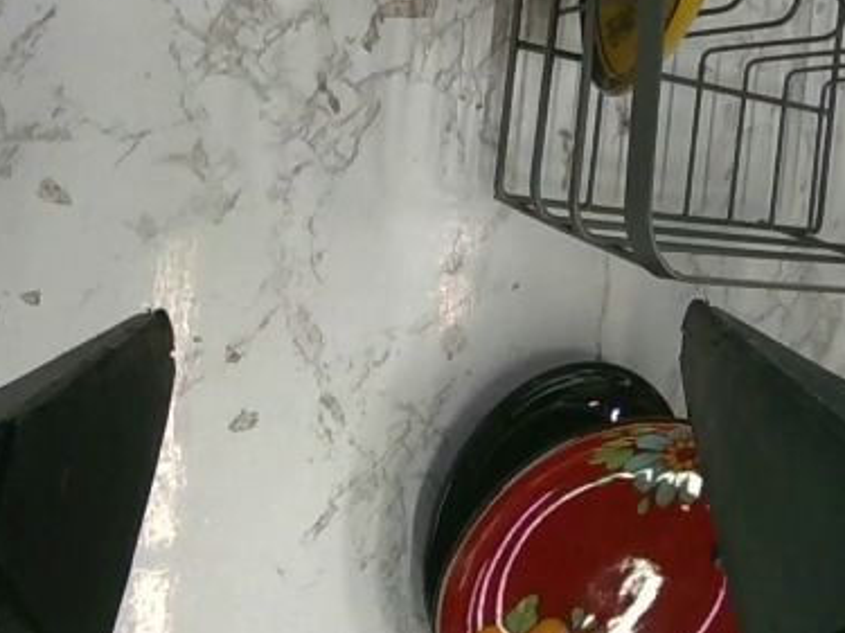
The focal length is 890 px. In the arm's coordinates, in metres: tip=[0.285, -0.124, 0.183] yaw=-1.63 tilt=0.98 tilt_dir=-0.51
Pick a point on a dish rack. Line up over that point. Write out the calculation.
Dish rack: pixel (778, 154)
Going straight down, the gripper lands at: (146, 260)
Error right in the picture ≈ 0.329 m
Error up in the picture ≈ 0.042 m
Picture right, in the arm's axes = (cos(yaw), sin(yaw)) = (cos(-1.63), sin(-1.63)) = (-0.059, -0.998)
Picture up, in the arm's axes = (-sin(yaw), cos(yaw)) = (0.998, -0.059)
Move = error right × picture right + error up × picture up = 0.329 × (-0.059, -0.998) + 0.042 × (0.998, -0.059) = (0.023, -0.331) m
Target = tip + move = (0.285, -0.124) + (0.023, -0.331) = (0.308, -0.455) m
Distance to move = √(0.023² + (-0.331)²) = 0.332 m
Lined up before the move (within 0.02 m)? 0.332 ≥ 0.02, so no
